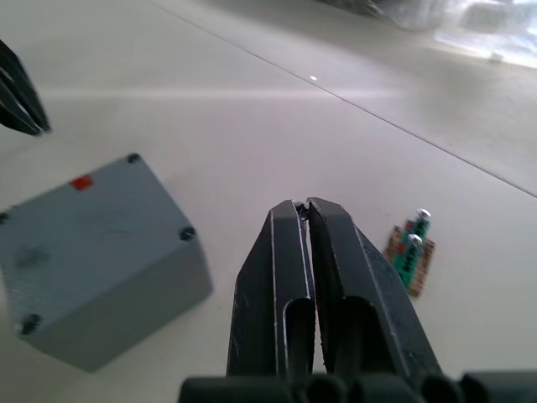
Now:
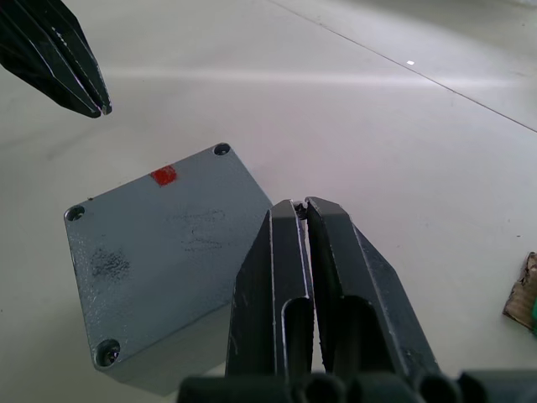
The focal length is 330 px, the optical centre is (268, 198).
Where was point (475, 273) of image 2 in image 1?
hidden
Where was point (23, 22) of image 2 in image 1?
out of view
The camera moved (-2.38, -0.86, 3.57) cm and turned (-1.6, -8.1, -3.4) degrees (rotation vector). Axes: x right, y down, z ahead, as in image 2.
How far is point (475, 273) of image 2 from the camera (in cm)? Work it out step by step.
In image 1: hidden, so can't triangulate
Depth by eye ≈ 15.9 cm
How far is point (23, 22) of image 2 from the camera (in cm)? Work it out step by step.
In image 1: out of view, so can't triangulate
Depth by eye ≈ 13.2 cm
